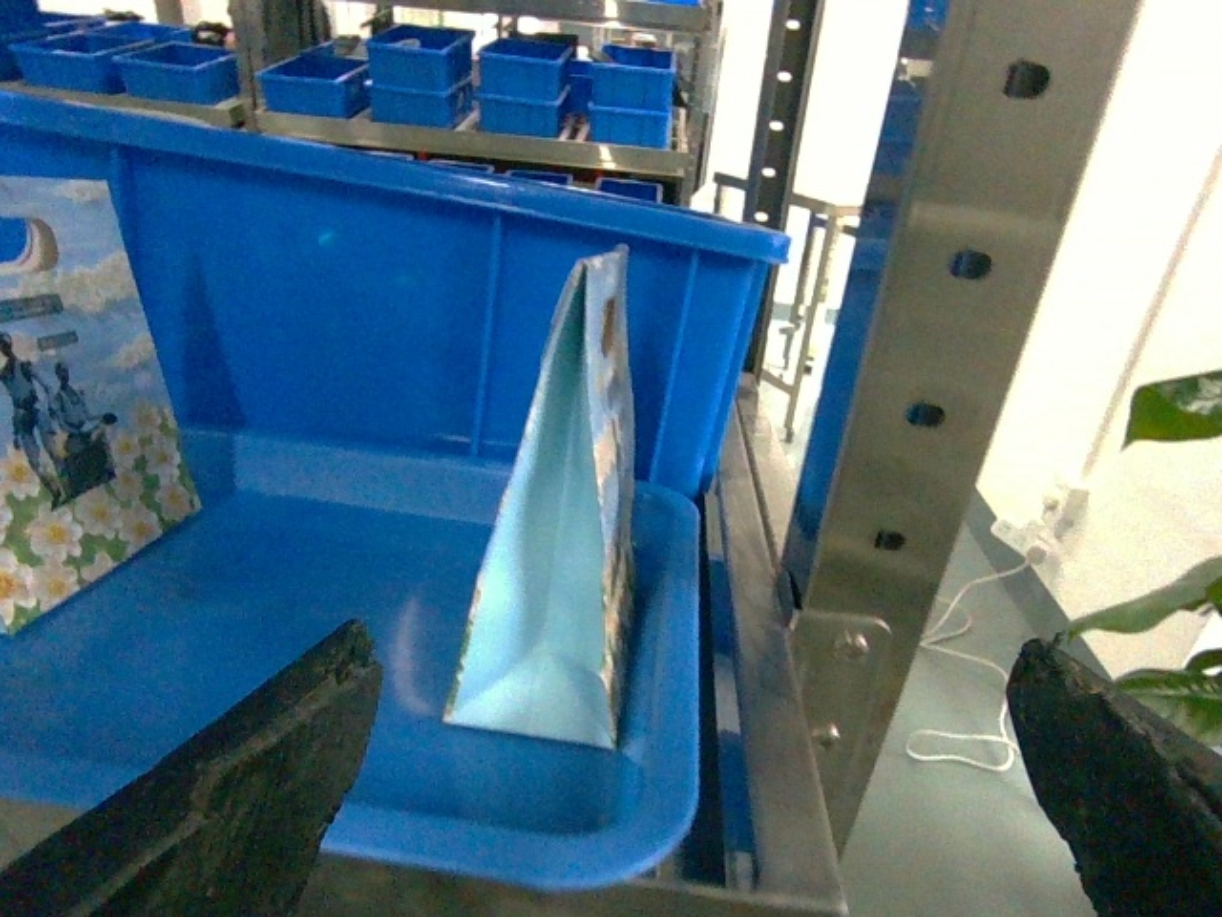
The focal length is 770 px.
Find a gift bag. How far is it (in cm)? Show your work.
Position in the image: (545, 648)
Edges: (529, 735), (604, 254)
Size in pixels = sqrt((604 - 529)^2 + (735 - 254)^2) = 487 px
Actual size ≈ 16.0 cm
Depth = focal length * actual size / size in pixels = 770 * 16.0 / 487 = 25.3 cm
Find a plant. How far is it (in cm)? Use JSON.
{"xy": [1177, 409], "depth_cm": 83.6}
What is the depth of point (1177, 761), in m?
0.073
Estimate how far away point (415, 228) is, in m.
0.375
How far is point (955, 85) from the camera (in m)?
0.209
